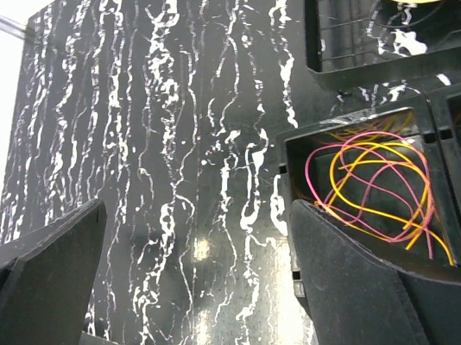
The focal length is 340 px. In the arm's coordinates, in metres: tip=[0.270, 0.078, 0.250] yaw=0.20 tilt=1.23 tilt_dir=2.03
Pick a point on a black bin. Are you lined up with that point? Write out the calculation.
Black bin: at (294, 176)
Where the gripper would land if lowered vertically: (344, 231)
Error right in the picture ≈ -0.017 m
Error up in the picture ≈ 0.045 m
Picture right, in the arm's axes = (cos(yaw), sin(yaw)) = (cos(0.20), sin(0.20)) = (0.980, 0.199)
Picture up, in the arm's axes = (-sin(yaw), cos(yaw)) = (-0.199, 0.980)
Move = error right × picture right + error up × picture up = -0.017 × (0.980, 0.199) + 0.045 × (-0.199, 0.980) = (-0.026, 0.041) m
Goal = tip + move = (0.270, 0.078) + (-0.026, 0.041) = (0.244, 0.119) m
Length of the move = √((-0.026)² + 0.041²) = 0.049 m
Lined up (within 0.02 m)? 0.049 ≥ 0.02, so no
